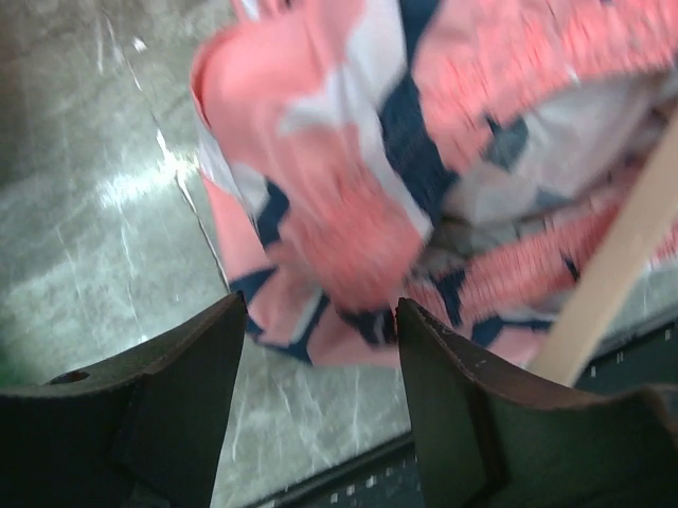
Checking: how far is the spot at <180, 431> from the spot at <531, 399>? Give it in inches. about 2.8 in
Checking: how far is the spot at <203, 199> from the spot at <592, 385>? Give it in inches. about 10.6 in
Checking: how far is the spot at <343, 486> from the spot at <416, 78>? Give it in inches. about 9.2 in
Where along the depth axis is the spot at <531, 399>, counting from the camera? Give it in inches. about 2.5 in
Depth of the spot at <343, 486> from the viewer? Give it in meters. about 0.254 m
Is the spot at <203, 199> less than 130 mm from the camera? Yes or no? no
